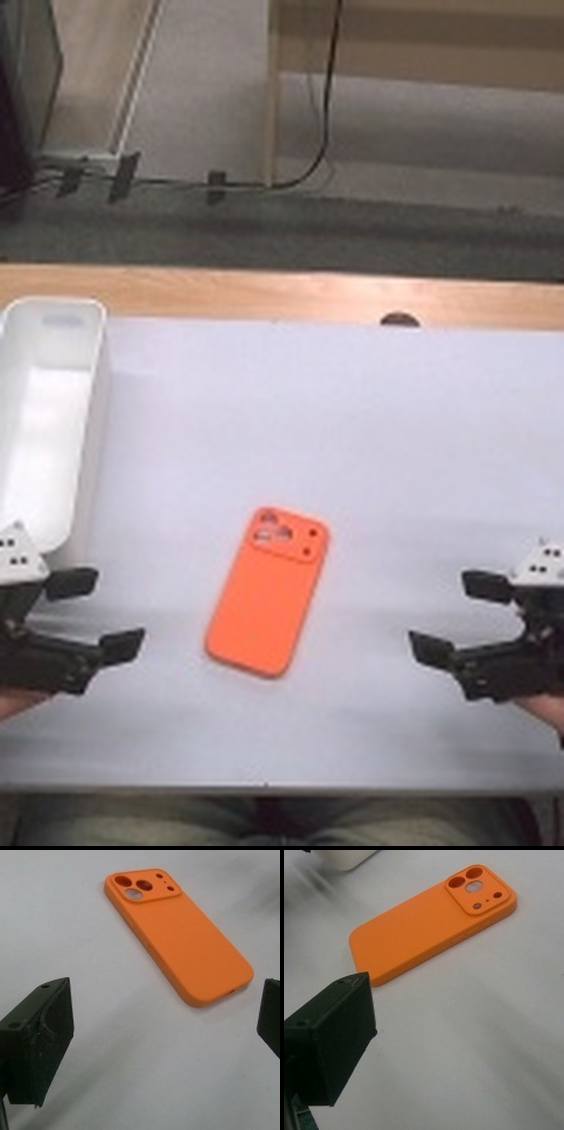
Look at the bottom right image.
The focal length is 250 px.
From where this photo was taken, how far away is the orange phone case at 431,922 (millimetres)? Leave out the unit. 226
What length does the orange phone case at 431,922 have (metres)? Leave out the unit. 0.151
